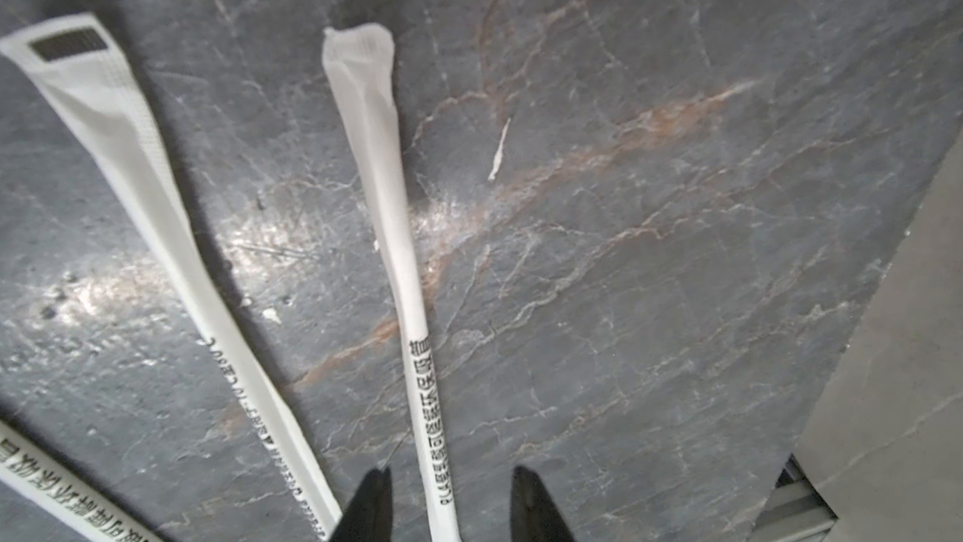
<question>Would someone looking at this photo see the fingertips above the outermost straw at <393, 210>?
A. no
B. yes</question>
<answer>A</answer>
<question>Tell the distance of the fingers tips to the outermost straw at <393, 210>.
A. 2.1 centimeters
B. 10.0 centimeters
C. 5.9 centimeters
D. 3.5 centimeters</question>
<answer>C</answer>
